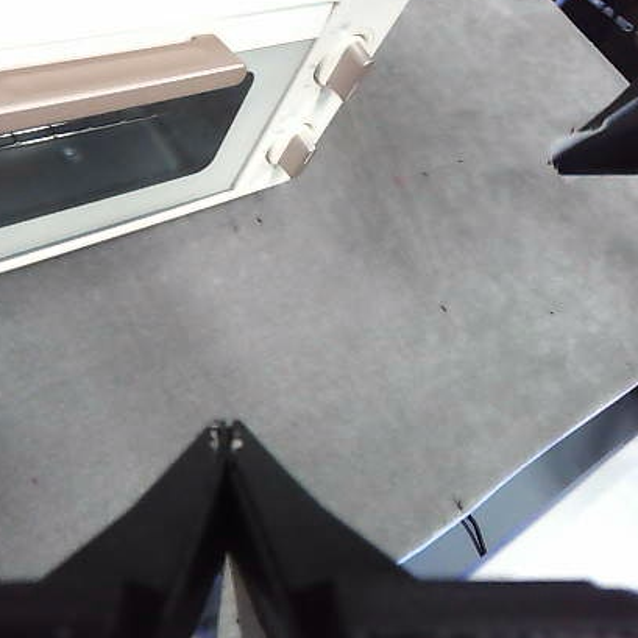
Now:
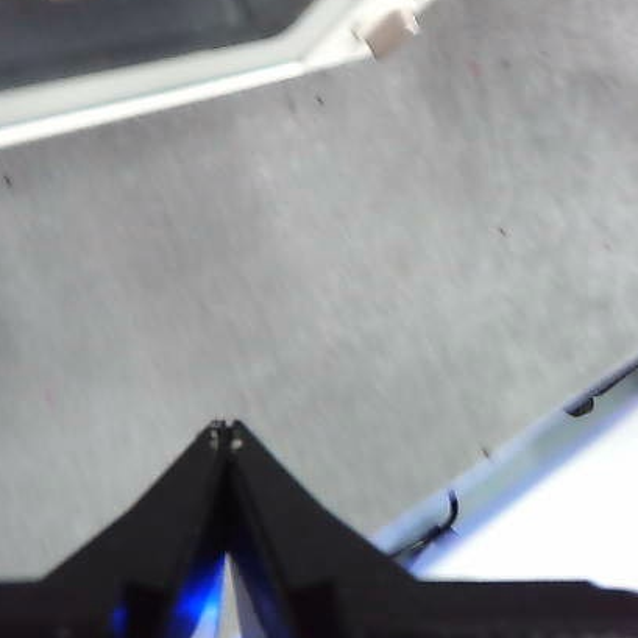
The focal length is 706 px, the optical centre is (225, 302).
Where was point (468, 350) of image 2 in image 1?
[426, 413]
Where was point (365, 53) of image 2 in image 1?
[286, 177]
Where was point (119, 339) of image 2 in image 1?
[96, 428]
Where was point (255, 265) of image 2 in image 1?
[214, 357]
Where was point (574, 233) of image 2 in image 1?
[515, 303]
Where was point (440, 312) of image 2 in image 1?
[394, 382]
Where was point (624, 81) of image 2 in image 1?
[542, 174]
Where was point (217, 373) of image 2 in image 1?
hidden
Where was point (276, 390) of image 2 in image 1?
hidden
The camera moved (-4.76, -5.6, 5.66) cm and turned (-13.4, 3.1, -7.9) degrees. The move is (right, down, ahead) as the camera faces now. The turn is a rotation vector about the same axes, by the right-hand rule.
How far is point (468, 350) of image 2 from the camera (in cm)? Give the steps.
Match in image 1: (426, 413)
Lens distortion: small
Without the rotation = (426, 413) rotated by (13.4, -3.1, 7.9) degrees = (378, 270)
Shift in x = 378 − 468 = -90 px
Pixels from centre = 378 − 225 = 153 px
Depth = (focal length × move right − pixels from centre × move ahead) / shift = (706 × (-4.76) − 153 × 5.66) / (-90) = (-3360.56 − 865.98) / (-90) = -4226.54 / (-90) = 47.0 cm
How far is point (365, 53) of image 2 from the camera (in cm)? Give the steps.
Match in image 1: (286, 177)
Lens distortion: small
Without the rotation = (286, 177) rotated by (13.4, -3.1, 7.9) degrees = (280, 5)
Shift in x = 280 − 365 = -85 px
Pixels from centre = 280 − 225 = 55 px
Depth = (focal length × move right − pixels from centre × move ahead) / shift = (706 × (-4.76) − 55 × 5.66) / (-85) = (-3360.56 − 311.3) / (-85) = -3671.86 / (-85) = 43.2 cm
